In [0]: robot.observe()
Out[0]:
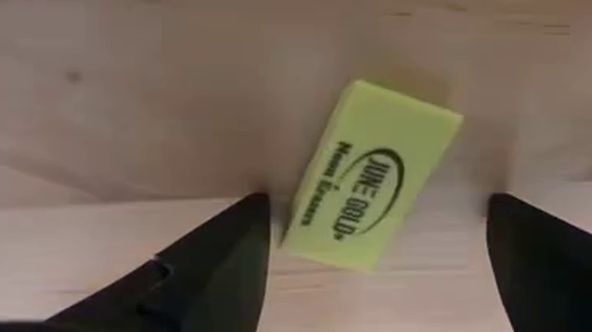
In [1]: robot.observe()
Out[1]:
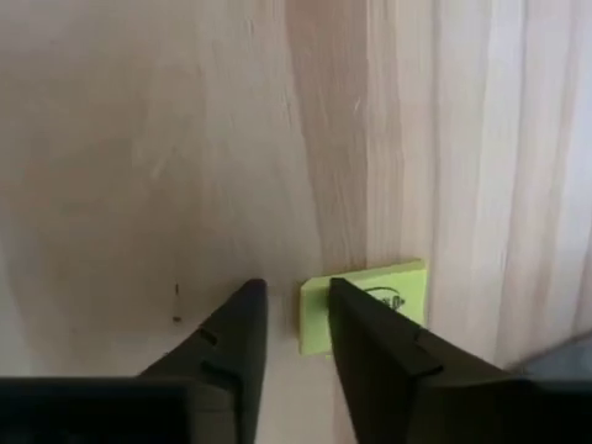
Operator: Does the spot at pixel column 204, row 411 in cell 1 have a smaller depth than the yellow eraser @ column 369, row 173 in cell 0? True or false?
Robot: true
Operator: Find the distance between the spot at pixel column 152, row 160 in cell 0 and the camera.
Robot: approximately 105 millimeters
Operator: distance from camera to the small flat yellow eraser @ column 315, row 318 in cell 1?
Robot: approximately 112 millimeters
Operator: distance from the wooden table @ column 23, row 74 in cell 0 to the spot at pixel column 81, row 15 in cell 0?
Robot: approximately 18 millimeters
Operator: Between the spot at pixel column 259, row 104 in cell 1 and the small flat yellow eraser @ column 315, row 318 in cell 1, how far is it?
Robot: approximately 59 millimeters
